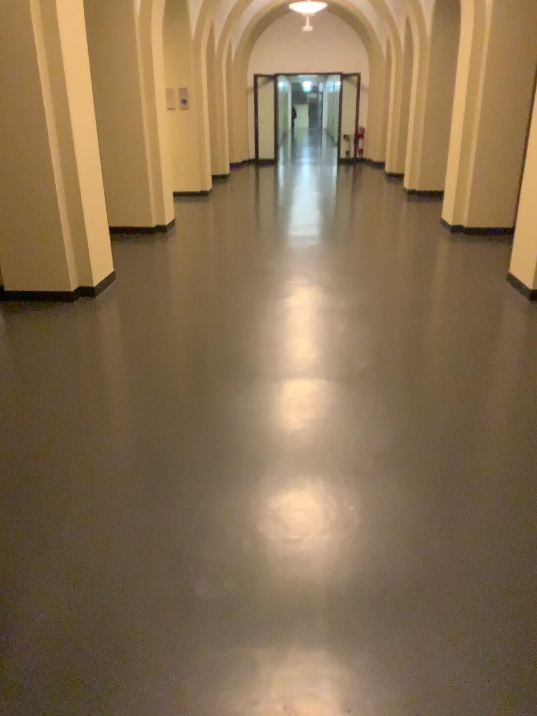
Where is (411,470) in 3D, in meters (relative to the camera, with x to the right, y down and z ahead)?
(0.60, 0.50, 2.48)

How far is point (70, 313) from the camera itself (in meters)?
4.46

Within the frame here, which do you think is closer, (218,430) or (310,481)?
(310,481)

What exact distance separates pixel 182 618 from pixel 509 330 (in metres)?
3.07

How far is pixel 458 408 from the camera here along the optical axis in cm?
297

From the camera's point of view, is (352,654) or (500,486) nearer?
(352,654)

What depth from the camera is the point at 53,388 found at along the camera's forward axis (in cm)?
325

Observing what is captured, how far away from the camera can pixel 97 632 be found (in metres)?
1.72

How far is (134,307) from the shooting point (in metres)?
4.53

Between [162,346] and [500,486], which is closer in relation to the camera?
[500,486]

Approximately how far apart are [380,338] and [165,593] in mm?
2433

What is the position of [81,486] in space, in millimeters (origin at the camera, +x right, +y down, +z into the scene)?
(-753, 552, 2385)

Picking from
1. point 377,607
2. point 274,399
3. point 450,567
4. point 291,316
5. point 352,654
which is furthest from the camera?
point 291,316

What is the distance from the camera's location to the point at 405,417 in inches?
114

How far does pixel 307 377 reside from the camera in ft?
11.0

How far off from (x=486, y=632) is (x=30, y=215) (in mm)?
4126

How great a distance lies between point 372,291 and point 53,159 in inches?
104

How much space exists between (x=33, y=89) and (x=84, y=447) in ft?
9.45

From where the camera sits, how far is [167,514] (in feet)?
7.28

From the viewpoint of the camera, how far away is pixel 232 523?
218 centimetres

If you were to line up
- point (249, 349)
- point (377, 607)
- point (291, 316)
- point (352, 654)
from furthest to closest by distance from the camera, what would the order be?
point (291, 316), point (249, 349), point (377, 607), point (352, 654)

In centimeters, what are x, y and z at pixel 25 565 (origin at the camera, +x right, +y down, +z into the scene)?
(-81, 72, 197)

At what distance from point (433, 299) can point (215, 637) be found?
347cm
